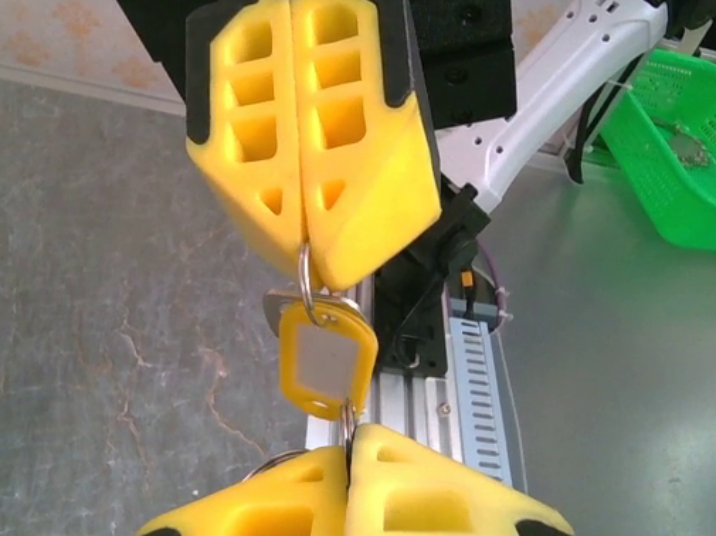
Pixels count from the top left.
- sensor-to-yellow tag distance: 11.4 cm
